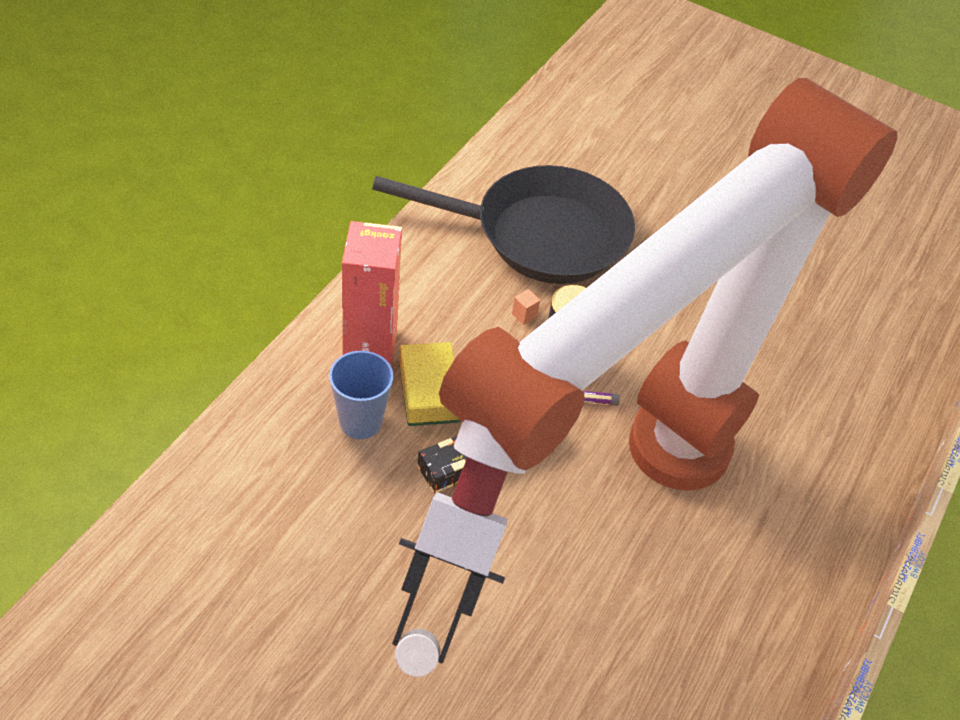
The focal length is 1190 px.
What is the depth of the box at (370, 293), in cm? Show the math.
True size ≈ 7.4 cm
Endpoints: (342, 292), (398, 294)
Size in pixels = √((398 - 342)² + (294 - 292)²) = 56 px
Distance from the camera = focal length · true size / size in pixels = 1190 · 7.4 / 56 = 157.2 cm
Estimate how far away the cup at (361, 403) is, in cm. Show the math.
True size ≈ 11.6 cm
Endpoints: (361, 351), (361, 438)
Size in pixels = 438 - 351 = 87 px
Distance from the camera = focal length · true size / size in pixels = 1190 · 11.6 / 87 = 158.7 cm
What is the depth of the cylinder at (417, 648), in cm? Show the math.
True size ≈ 5.1 cm
Endpoints: (417, 629), (417, 676)
Size in pixels = 676 - 629 = 47 px
Distance from the camera = focal length · true size / size in pixels = 1190 · 5.1 / 47 = 129.1 cm
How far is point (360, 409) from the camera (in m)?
1.517
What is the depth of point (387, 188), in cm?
179.9
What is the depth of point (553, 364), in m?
1.227
